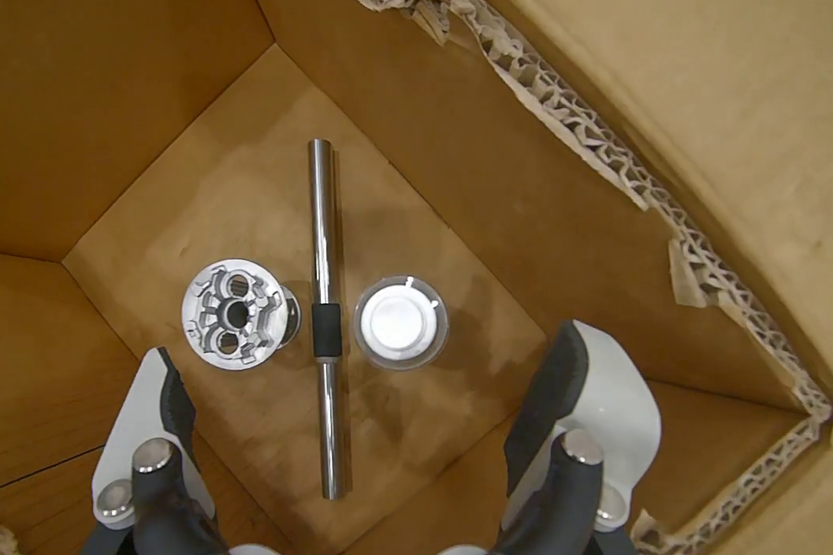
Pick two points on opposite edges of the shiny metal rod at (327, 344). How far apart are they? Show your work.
Real size ≈ 23.1 cm
Edges: (317, 139), (336, 498)
Size in pixels = √((336 - 317)² + (498 - 139)²) = 360 px
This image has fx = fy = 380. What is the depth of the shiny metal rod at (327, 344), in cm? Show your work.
Distance = focal length × real size / size in pixels = 380 × 23.1 / 360 = 24.4 cm
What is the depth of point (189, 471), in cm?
8.3
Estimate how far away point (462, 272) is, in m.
0.250
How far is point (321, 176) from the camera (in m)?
0.246
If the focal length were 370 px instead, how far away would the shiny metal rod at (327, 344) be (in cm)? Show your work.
Distance = focal length × real size / size in pixels = 370 × 23.1 / 360 = 23.7 cm
